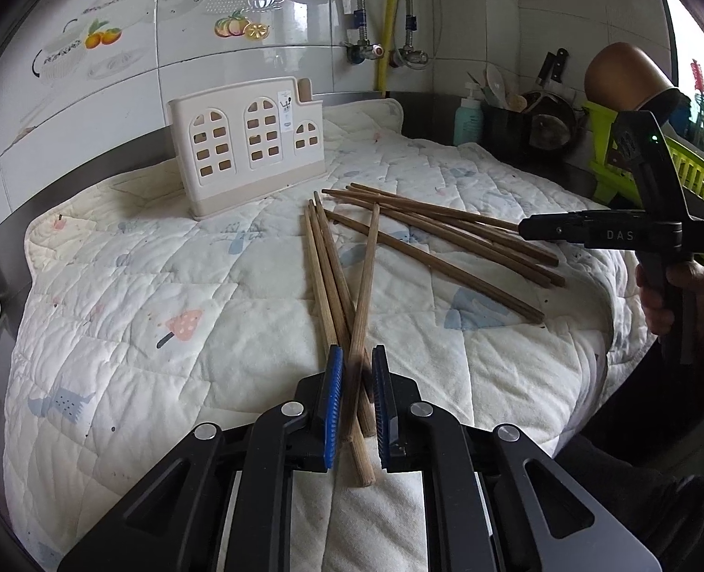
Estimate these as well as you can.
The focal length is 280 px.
(1) Next, the distance between the surface at column 481, row 356 and the surface at column 500, row 216.
Solution: 19.3 cm
(2) Determine whether the surface at column 481, row 356 is located at a distance greater than 34 cm from the camera.
Solution: no
(3) What's the camera's distance to the surface at column 404, row 212?
Solution: 25.9 cm
(4) How far back from the lens is the surface at column 190, row 427?
Solution: 10.9 cm
(5) For the surface at column 500, row 216 and the surface at column 260, row 315, which is farther from the camera?
Solution: the surface at column 500, row 216
(6) Of the surface at column 318, row 460 and the surface at column 123, row 177, which lies nearer to the camera?
Solution: the surface at column 318, row 460
(7) Tell me how far it is between the surface at column 404, row 212 and the surface at column 318, row 460.
Solution: 23.5 cm
(8) Distance from the surface at column 190, row 427 to the surface at column 260, row 315?
Solution: 8.1 cm
